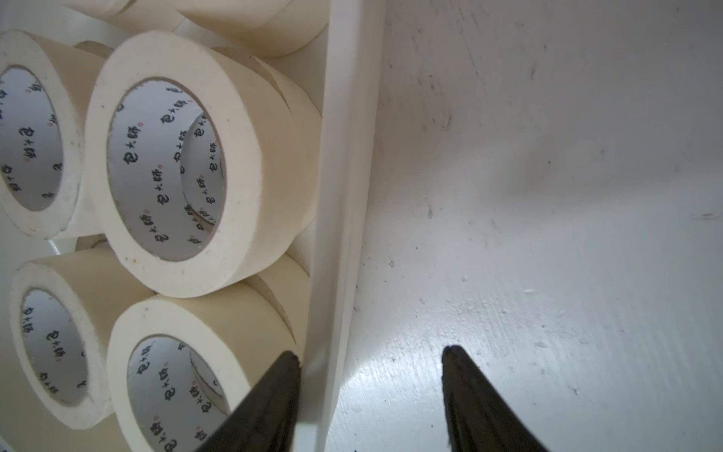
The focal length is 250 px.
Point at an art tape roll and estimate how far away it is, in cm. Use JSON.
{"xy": [224, 330], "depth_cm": 12.4}
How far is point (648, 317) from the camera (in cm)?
13.0
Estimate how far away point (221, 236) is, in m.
0.113
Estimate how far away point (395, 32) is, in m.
0.150
